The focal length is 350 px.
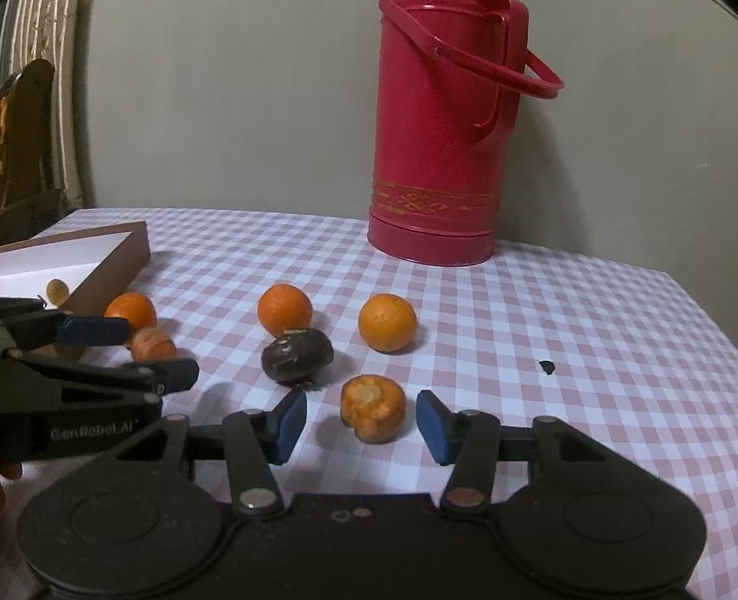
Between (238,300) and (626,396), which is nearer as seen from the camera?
(626,396)

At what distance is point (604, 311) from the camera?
0.293 metres

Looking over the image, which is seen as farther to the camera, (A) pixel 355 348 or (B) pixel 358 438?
(A) pixel 355 348

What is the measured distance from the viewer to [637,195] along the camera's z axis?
0.389 metres

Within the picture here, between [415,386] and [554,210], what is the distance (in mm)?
379

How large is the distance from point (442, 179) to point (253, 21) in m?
0.405

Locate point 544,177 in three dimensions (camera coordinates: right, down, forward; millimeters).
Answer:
(242, -171, 421)

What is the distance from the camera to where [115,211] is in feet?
1.752

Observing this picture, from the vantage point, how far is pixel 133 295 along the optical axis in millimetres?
215

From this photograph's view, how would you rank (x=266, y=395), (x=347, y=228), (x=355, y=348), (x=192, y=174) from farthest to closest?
(x=192, y=174) → (x=347, y=228) → (x=355, y=348) → (x=266, y=395)

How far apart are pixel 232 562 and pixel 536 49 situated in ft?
1.764

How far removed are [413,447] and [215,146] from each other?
0.548 meters

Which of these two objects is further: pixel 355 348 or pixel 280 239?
pixel 280 239

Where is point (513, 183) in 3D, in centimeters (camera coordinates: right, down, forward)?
(19.9, -16.2, 43.6)

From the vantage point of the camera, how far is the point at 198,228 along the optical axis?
435 millimetres

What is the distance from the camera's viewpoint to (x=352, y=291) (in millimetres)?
301

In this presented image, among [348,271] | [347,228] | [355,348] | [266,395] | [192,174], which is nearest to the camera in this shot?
[266,395]

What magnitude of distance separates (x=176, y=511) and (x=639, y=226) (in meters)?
0.594

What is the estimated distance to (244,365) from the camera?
0.209 meters

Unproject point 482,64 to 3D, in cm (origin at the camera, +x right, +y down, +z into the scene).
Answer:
(8.7, -18.1, 21.4)

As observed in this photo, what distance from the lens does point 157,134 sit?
508 millimetres

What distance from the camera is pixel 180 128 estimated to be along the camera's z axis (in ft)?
1.625

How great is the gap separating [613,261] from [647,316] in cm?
16.7
